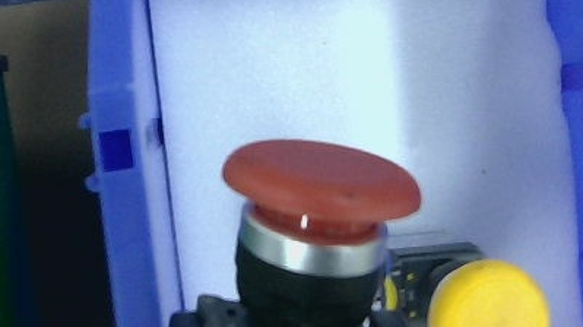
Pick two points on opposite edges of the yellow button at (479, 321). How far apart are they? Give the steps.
Actual size ≈ 3.8 cm
Edges: (428, 321), (548, 321)
Size in pixels = 548 − 428 = 120 px
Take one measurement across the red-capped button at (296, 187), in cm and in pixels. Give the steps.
Actual size ≈ 4.1 cm
Edges: (222, 173), (416, 210)
Size in pixels = √((416 − 222)² + (210 − 173)²) = 197 px
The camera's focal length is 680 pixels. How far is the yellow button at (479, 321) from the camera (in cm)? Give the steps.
Depth = focal length × actual size / size in pixels = 680 × 3.8 / 120 = 21.5 cm
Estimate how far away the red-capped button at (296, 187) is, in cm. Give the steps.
Depth = focal length × actual size / size in pixels = 680 × 4.1 / 197 = 14.2 cm
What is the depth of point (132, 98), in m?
0.173
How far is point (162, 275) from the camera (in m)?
0.196
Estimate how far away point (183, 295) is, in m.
0.278
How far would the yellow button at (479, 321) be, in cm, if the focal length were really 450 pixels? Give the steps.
Depth = focal length × actual size / size in pixels = 450 × 3.8 / 120 = 14.2 cm
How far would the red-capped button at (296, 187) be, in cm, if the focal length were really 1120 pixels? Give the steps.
Depth = focal length × actual size / size in pixels = 1120 × 4.1 / 197 = 23.3 cm
